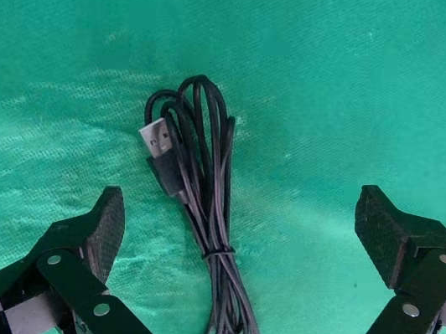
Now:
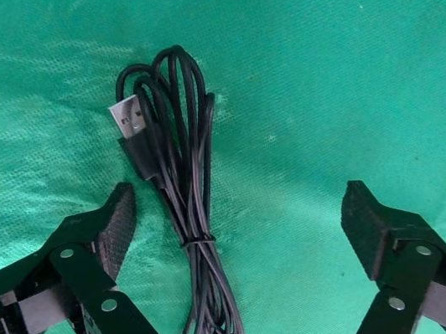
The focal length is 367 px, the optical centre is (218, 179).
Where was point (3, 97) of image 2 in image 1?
[45, 120]
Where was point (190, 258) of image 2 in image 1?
[211, 268]
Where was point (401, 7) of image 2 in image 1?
[409, 34]
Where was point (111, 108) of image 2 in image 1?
[140, 130]
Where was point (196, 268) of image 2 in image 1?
[216, 278]
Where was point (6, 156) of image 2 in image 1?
[45, 173]
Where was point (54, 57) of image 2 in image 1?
[90, 84]
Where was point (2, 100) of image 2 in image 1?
[44, 123]
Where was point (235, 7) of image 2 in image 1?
[254, 37]
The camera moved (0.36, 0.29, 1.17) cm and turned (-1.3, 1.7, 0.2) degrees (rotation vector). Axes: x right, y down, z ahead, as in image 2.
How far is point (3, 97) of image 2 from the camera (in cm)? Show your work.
Same point in image 1: (45, 120)
Lens distortion: small
With the camera's turn undone = (45, 120) rotated by (1.3, -1.7, -0.2) degrees = (31, 111)
Parallax in x = 31 - 3 = 28 px
Pixels from centre = 31 - 218 = -187 px
Depth = (focal length * move right - pixels from centre * move ahead) / parallax = (367 * 0.36 - (-187) * 1.17) / 28 = (132.12 - (-218.79)) / 28 = 350.91 / 28 = 12.5 cm
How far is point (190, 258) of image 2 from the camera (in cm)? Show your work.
Same point in image 1: (211, 268)
Lens distortion: small
With the camera's turn undone = (211, 268) rotated by (1.3, -1.7, -0.2) degrees = (200, 259)
Parallax in x = 200 - 190 = 10 px
Pixels from centre = 200 - 218 = -18 px
Depth = (focal length * move right - pixels from centre * move ahead) / parallax = (367 * 0.36 - (-18) * 1.17) / 10 = (132.12 - (-21.06)) / 10 = 153.18 / 10 = 15.3 cm
